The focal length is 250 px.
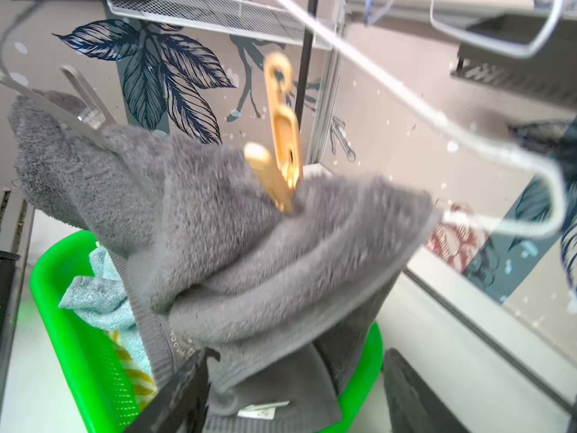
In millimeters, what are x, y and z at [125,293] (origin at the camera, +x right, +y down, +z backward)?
(-176, 78, -281)

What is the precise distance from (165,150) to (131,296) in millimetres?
161

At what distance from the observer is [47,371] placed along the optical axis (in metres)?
0.307

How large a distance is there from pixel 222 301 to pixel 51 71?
58.9 cm

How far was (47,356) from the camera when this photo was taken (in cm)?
32.0

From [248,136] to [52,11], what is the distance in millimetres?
432

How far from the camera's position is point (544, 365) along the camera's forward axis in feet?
1.307

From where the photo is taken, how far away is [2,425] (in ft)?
0.877

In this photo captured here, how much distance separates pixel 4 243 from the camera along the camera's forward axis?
1.438 ft

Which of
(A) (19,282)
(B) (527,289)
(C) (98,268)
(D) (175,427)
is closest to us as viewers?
(D) (175,427)

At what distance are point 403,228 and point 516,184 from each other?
1.721ft

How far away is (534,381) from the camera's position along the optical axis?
1.210ft

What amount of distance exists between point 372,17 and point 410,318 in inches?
25.71

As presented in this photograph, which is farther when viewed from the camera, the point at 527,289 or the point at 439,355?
the point at 527,289

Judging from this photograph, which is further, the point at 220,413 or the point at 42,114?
the point at 220,413

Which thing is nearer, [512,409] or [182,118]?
[512,409]

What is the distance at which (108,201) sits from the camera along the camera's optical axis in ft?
0.562

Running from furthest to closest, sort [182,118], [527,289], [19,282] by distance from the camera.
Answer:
[182,118], [527,289], [19,282]

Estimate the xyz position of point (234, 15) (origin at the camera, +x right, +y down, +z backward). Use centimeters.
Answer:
(-11.2, -38.9, -53.2)

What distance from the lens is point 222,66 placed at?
0.619m

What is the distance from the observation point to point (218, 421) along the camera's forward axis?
0.729ft

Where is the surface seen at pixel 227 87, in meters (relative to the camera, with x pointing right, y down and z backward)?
(-0.154, -0.305, -0.650)

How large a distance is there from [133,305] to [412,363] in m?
0.377
